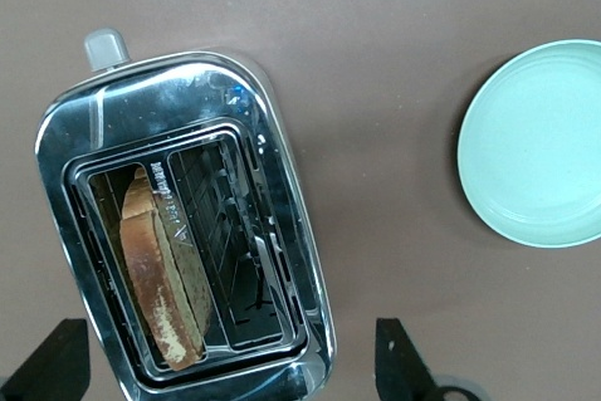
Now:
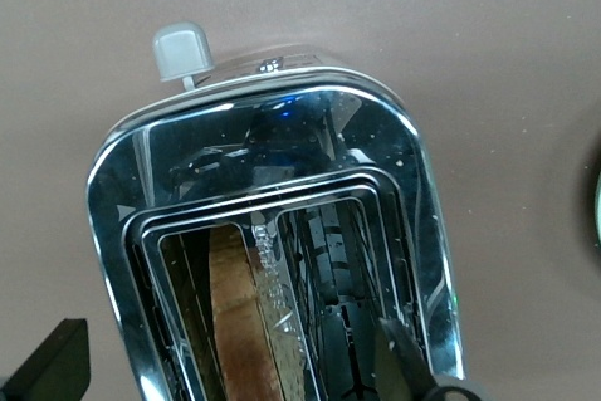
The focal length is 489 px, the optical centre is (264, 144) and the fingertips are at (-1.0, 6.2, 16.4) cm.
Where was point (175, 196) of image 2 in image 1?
[96, 145]
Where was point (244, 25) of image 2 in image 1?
[170, 33]
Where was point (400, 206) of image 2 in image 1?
[251, 144]
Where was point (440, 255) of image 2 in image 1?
[284, 178]
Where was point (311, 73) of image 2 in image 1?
[185, 55]
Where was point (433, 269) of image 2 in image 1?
[279, 188]
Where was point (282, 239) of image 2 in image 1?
[175, 173]
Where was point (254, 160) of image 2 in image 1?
[148, 116]
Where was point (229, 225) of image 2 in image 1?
[136, 164]
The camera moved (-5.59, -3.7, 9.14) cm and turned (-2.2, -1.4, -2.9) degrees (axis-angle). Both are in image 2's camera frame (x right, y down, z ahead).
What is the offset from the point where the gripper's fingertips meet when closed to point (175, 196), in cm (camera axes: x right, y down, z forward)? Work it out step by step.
In image 1: (96, 145)
Lens distortion: small
Corrected for the turn = (96, 145) rotated by (2.2, 1.4, 2.9) degrees = (110, 118)
Disparity in y = 118 - 196 = -78 px
Pixels from centre = 118 - 144 = -26 px
Depth = (focal length * move down - pixels from centre * move ahead) / disparity = (489 * (-3.7) - (-26) * 9.14) / (-78) = (-1809.3 - (-237.64)) / (-78) = -1571.66 / (-78) = 20.1 cm
Right of the camera = (x - centre x) * depth / focal length = (175 - 264) * 20.1 / 489 = -3.7 cm
Down from the camera = (y - centre y) * depth / focal length = (196 - 144) * 20.1 / 489 = 2.1 cm
Offset = (right, down, depth) - fingertips = (-3.7, 2.1, 20.1) - (-1.0, 6.2, 16.4) = (-2.7, -4.1, 3.7) cm
Between the fingers? no
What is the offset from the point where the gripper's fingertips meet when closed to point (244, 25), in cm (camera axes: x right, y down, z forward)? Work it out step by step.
In image 1: (170, 33)
Lens distortion: small
Corrected for the turn = (170, 33) rotated by (2.2, 1.4, 2.9) degrees = (188, 9)
Disparity in x = 188 - 244 = -56 px
Pixels from centre = 188 - 264 = -76 px
Depth = (focal length * move right - pixels from centre * move ahead) / disparity = (489 * (-5.59) - (-76) * 9.14) / (-56) = (-2733.51 - (-694.64)) / (-56) = -2038.87 / (-56) = 36.4 cm
Right of the camera = (x - centre x) * depth / focal length = (244 - 264) * 36.4 / 489 = -1.5 cm
Down from the camera = (y - centre y) * depth / focal length = (25 - 144) * 36.4 / 489 = -8.9 cm
Offset = (right, down, depth) - fingertips = (-1.5, -8.9, 36.4) - (-1.0, 6.2, 16.4) = (-0.5, -15.1, 20.0) cm
Between the fingers? no
